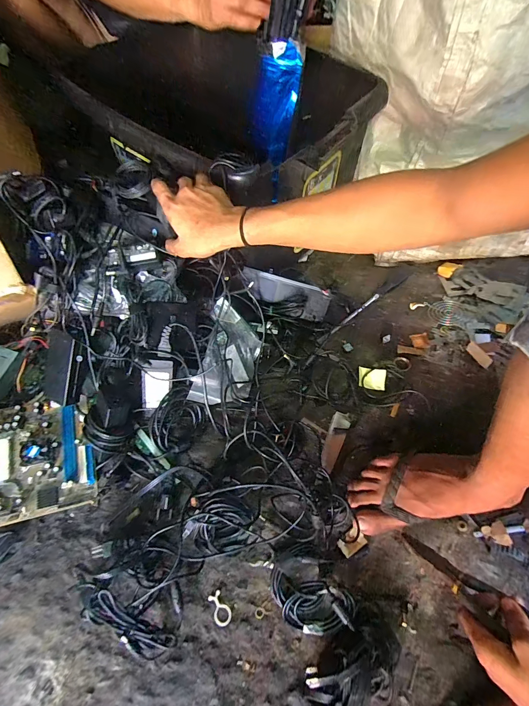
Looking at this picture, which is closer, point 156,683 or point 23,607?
point 156,683

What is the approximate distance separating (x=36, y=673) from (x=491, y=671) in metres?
0.544

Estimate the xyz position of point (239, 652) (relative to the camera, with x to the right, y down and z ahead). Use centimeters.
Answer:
(-3.3, 39.1, 42.2)

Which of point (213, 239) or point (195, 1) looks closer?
point (213, 239)

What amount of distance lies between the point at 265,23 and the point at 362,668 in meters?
0.903

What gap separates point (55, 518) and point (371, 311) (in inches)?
26.54

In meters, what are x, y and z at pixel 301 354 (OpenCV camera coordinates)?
(0.069, 0.002, 0.606)

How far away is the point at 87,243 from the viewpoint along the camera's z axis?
0.496m

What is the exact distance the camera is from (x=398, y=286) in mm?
705

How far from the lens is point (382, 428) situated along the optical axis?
0.548m

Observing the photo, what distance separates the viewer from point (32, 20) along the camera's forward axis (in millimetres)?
644

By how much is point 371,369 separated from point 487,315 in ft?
0.855

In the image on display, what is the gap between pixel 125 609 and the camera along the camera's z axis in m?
0.415

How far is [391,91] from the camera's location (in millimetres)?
586

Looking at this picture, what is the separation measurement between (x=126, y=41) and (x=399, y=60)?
2.206 feet

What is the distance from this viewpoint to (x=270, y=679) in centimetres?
40.3

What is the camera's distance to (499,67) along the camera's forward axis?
0.422 meters

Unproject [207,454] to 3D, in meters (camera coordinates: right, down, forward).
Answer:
(-0.094, 0.168, 0.531)

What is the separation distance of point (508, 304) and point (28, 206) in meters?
0.858

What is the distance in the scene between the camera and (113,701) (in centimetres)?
39.7

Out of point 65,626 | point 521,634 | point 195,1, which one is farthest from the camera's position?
point 195,1

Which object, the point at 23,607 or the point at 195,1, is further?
the point at 195,1

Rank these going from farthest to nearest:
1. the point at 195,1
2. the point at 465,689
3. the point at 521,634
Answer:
the point at 195,1 → the point at 465,689 → the point at 521,634
